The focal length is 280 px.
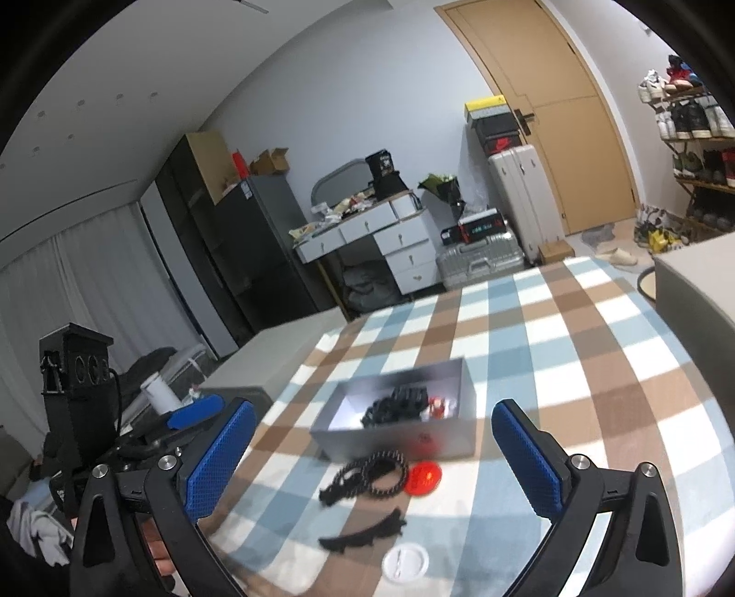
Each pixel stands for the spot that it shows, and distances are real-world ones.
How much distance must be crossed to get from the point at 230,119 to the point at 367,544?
3274 millimetres

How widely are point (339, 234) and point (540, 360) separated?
1.734 metres

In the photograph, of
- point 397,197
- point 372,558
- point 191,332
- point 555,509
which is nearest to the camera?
point 555,509

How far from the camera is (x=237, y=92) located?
1904mm

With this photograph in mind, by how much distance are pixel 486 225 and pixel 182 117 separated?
279.5 cm

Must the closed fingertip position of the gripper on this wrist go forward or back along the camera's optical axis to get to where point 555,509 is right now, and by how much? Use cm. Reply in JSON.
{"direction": "back", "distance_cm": 7.8}

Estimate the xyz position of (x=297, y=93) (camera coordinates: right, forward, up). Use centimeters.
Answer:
(-68.2, 182.3, 196.0)

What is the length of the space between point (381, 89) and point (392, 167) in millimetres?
802

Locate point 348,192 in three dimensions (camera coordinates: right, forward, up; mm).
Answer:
(-218, 2110, 1011)

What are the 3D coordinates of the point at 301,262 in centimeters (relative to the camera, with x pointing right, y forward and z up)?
(-58.4, 215.7, 44.0)

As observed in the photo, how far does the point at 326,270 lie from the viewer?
2.279 metres

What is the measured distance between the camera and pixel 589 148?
1.365 meters

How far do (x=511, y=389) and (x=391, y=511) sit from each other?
0.200 meters

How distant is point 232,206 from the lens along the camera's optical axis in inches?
78.45

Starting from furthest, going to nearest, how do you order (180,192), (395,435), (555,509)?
(180,192) → (395,435) → (555,509)

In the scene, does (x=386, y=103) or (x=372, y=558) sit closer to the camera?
(x=372, y=558)

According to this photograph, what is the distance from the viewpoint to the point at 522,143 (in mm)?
1311

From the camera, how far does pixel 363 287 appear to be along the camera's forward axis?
2.178 meters

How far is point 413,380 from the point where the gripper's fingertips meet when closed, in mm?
229

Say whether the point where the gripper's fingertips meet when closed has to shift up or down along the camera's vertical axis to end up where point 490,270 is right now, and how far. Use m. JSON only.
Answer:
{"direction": "up", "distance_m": 0.294}

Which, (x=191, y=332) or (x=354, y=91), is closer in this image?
(x=354, y=91)

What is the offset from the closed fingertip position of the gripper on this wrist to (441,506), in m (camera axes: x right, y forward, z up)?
(0.060, 0.089, -0.140)

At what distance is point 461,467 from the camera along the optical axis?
9.84 inches

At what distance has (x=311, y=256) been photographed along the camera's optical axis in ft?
6.689

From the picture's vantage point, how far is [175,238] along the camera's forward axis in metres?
2.473

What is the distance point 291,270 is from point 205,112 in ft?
6.601
